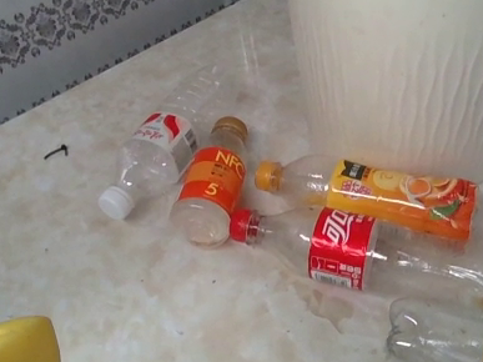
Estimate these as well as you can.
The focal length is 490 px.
Counting items across the picture from one side, which side, right or left, should you count from for the bottle at (428, 205) to be counted before the red cap at (240, 219)?

right

To have a horizontal scan of the image reach the red cap at (240, 219) before the bottle at (428, 205), should it begin at the left or right edge?

left

